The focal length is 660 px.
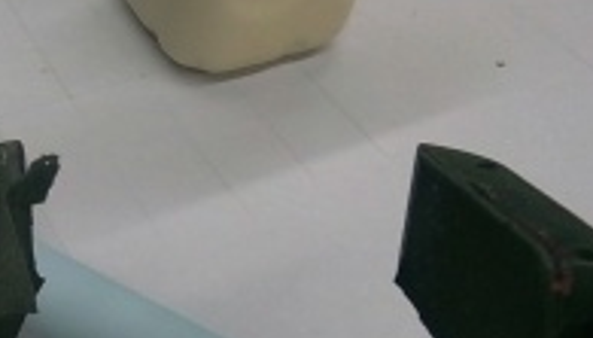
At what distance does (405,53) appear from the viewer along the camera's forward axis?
0.295m

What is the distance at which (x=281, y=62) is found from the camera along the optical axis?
27.5 centimetres

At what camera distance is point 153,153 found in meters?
0.228

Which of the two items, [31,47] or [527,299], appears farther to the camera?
[31,47]

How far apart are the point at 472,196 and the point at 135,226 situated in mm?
133

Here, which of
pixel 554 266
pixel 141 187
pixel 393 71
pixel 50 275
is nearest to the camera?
pixel 554 266

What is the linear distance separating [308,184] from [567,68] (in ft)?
0.469

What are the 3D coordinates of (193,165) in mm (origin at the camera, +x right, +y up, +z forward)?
(-36, 1, 228)

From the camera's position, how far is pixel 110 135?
0.229 m

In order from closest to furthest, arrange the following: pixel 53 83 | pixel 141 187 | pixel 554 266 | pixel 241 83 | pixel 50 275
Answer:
pixel 554 266 < pixel 50 275 < pixel 141 187 < pixel 53 83 < pixel 241 83

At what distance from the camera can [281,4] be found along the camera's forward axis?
0.797ft

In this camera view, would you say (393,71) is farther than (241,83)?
Yes

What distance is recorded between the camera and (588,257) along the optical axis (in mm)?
85

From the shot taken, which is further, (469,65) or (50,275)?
(469,65)

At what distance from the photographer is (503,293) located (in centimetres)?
9.1

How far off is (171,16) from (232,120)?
1.70 inches

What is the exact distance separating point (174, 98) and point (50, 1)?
0.249ft

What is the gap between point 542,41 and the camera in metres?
0.322

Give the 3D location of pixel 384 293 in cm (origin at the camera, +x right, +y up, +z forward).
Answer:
(2.7, -3.9, 21.1)

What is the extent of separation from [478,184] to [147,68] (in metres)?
0.180

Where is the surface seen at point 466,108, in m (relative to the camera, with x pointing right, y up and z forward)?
(0.066, 0.023, 0.280)

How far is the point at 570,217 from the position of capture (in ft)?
0.306

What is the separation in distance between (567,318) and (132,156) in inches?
6.63
